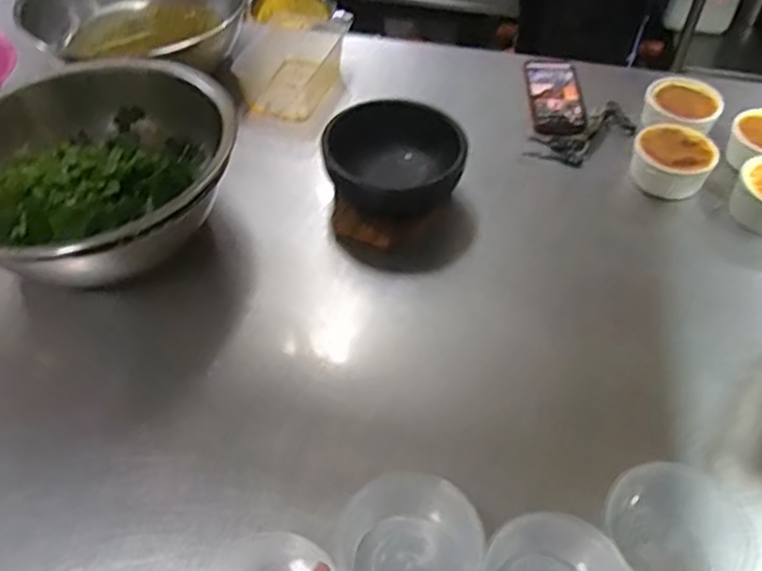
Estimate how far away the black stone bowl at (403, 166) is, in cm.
86.3
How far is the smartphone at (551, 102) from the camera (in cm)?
102.5
